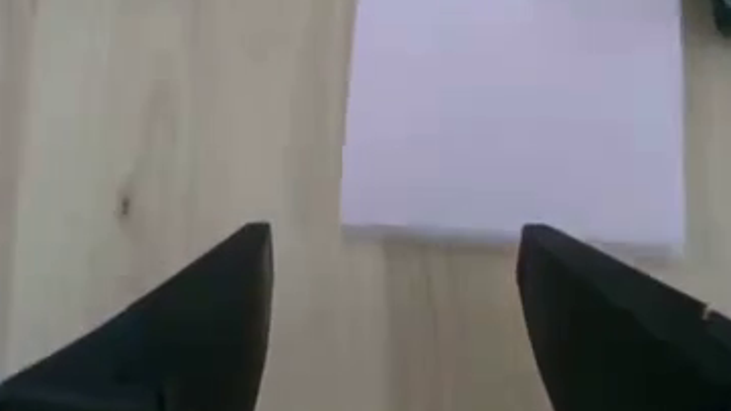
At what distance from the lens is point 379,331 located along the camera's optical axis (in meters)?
0.153

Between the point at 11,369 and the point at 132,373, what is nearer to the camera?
the point at 132,373

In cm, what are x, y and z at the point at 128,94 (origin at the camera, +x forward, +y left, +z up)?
(17.0, 6.3, 3.0)

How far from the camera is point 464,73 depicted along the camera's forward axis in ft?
0.526

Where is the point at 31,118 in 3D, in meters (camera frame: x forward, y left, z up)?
(0.172, 0.090, 0.023)

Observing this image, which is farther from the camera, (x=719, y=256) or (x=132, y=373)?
(x=719, y=256)

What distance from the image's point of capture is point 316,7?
0.555 ft

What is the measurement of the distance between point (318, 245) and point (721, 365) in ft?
0.335

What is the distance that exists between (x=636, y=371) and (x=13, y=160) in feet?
0.521

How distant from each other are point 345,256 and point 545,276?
2.62 inches

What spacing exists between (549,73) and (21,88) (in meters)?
0.140

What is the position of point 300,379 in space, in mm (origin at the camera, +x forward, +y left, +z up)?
(152, 15, -39)

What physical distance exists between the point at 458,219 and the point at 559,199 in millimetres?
24

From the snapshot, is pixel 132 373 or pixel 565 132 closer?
pixel 132 373

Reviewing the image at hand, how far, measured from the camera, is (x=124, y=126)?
168 millimetres

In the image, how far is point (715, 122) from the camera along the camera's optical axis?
0.508 ft

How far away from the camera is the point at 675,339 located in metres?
0.072

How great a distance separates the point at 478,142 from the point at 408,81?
23 mm

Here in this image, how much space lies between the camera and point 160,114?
6.60 inches

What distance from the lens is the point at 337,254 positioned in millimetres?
157

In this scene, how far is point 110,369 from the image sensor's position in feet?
0.207
